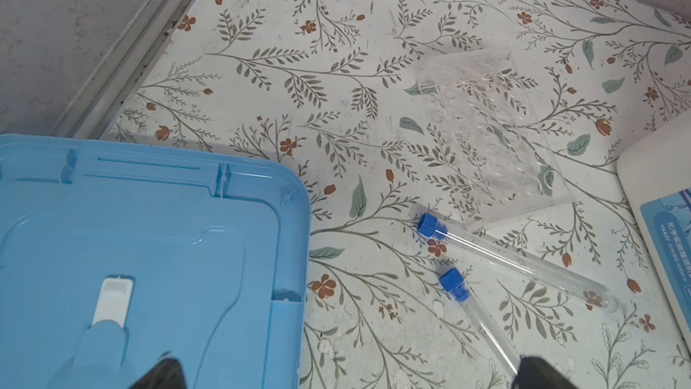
Q: Looking through the camera, which side of the blue lid seen at x=45, y=216 does the blue cap seen at x=453, y=283 not sit on, right or left?
A: left
Q: If the arm must grab whichever item is horizontally nearer the right edge of the image, which does it take, the blue cap seen at x=453, y=283 or the blue lid seen at x=45, y=216?
A: the blue cap
